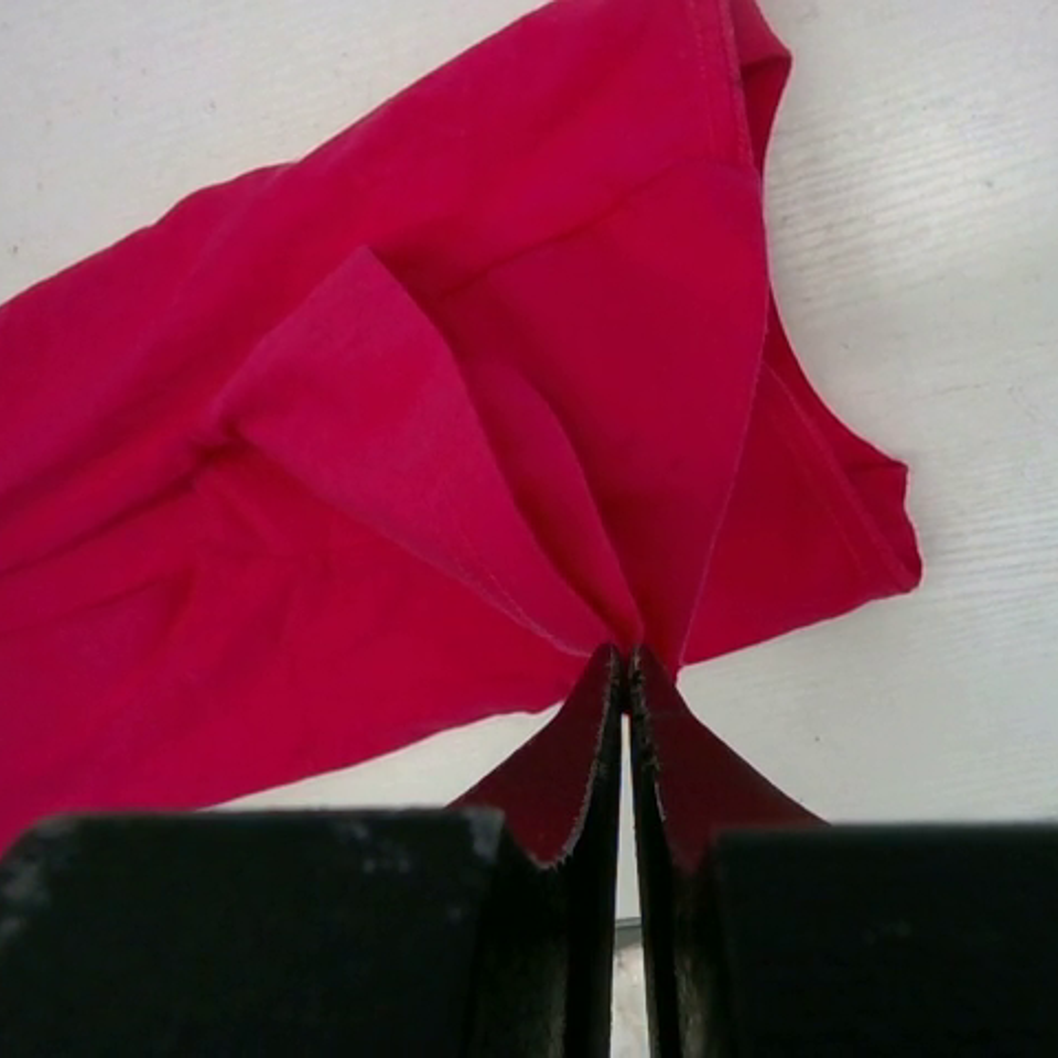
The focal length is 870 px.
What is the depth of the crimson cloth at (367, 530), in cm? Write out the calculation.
True span ≈ 20.7 cm
Endpoints: (261, 170), (427, 734)
Span in the image = sqrt((427 - 261)^2 + (734 - 170)^2) = 588 px
Distance = focal length * true span / span in the image = 870 * 20.7 / 588 = 30.6 cm
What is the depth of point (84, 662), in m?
0.348
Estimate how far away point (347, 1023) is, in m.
0.029
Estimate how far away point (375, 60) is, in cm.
28.9
